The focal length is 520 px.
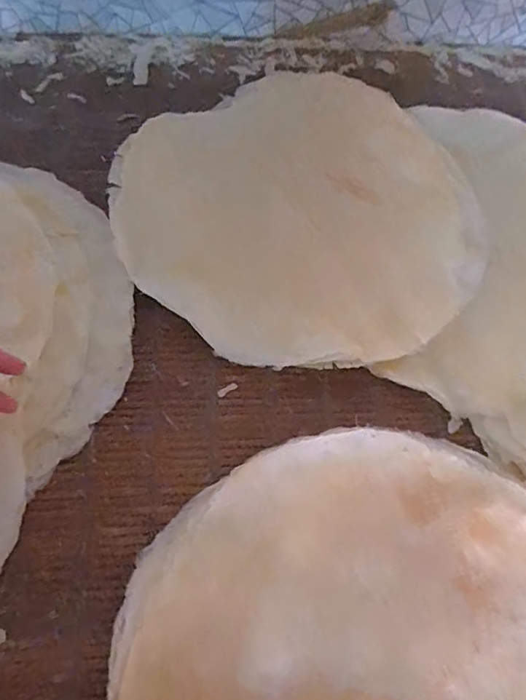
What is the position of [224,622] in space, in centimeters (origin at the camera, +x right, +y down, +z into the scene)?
(-2.7, 19.2, 36.7)

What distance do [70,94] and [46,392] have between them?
0.393 meters

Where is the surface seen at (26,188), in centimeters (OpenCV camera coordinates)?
(-23.1, -15.8, 51.1)

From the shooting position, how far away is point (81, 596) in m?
0.381

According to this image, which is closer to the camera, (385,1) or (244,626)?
(244,626)

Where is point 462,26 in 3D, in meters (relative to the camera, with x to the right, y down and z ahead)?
(0.252, -0.409, 0.660)

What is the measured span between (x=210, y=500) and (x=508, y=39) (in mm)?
689

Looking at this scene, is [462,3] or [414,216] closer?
[414,216]

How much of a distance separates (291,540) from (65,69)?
0.605 meters

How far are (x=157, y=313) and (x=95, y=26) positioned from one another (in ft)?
1.375

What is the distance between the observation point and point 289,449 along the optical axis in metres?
0.422

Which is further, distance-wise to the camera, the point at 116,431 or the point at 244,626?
the point at 116,431

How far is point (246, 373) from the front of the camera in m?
0.465

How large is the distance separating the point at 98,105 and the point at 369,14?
0.347 m

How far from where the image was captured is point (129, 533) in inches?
15.85

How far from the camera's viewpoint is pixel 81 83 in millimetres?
631

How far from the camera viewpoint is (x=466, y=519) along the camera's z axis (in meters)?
0.411

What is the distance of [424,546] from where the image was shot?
0.404m

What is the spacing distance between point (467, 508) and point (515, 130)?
405mm

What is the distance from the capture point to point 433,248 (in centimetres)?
51.8

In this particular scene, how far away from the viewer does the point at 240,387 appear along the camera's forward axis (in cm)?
46.0

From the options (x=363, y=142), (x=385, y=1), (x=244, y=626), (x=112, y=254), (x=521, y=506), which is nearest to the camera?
(x=244, y=626)

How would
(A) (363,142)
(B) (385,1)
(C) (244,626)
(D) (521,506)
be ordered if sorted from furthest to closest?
1. (B) (385,1)
2. (A) (363,142)
3. (D) (521,506)
4. (C) (244,626)
